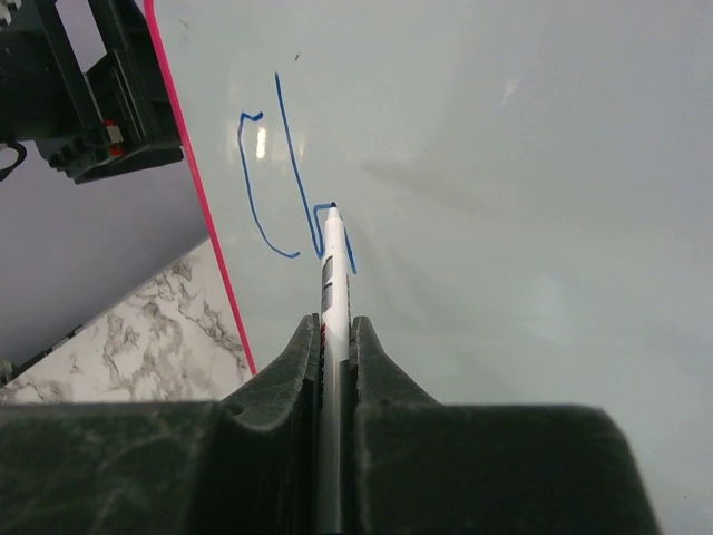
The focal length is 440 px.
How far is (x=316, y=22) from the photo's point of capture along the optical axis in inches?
6.47

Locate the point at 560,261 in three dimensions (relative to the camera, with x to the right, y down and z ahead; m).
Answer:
(0.089, -0.004, 0.191)

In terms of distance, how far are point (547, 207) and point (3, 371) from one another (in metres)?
0.594

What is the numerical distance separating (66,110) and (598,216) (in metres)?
0.278

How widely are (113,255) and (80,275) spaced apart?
41 millimetres

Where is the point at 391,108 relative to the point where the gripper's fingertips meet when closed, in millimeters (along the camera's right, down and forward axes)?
(18, -84, 25)

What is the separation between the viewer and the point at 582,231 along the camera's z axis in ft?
0.582

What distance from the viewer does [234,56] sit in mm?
192

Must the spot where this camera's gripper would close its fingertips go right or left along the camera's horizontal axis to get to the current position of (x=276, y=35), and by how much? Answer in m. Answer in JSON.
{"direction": "left", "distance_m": 0.028}

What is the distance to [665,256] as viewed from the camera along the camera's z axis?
17.0cm

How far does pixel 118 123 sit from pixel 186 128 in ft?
0.135

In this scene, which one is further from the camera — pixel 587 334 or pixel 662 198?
pixel 587 334

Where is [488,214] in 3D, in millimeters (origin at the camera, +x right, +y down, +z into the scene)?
(56, -25, 190)

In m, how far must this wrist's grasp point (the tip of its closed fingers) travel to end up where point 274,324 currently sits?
0.171

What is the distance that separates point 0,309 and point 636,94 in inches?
23.26

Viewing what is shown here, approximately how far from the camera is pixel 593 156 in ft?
0.509

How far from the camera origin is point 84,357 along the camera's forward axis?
46.2 cm

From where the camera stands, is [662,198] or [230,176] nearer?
[662,198]

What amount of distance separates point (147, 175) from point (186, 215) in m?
0.072

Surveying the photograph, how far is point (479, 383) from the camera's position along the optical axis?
10.29 inches

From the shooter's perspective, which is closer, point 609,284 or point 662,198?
point 662,198

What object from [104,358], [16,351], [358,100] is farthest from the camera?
[16,351]

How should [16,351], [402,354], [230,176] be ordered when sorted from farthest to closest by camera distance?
1. [16,351]
2. [402,354]
3. [230,176]

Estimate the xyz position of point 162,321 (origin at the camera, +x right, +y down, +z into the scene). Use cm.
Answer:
(-21.1, 5.4, 46.4)

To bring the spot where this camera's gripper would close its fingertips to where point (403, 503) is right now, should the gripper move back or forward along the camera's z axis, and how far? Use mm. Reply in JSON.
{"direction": "back", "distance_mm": 117}

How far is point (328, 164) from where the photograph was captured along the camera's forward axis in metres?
0.208

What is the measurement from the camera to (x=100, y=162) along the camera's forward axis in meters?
0.255
